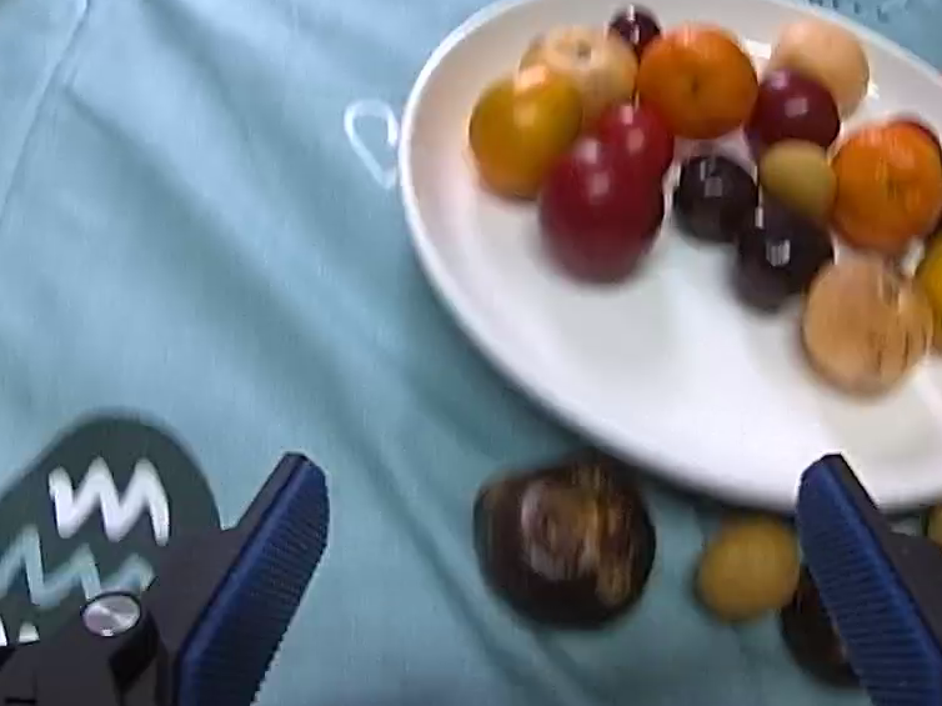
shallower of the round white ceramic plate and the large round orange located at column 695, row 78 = the round white ceramic plate
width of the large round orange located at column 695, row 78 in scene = 4.4 cm
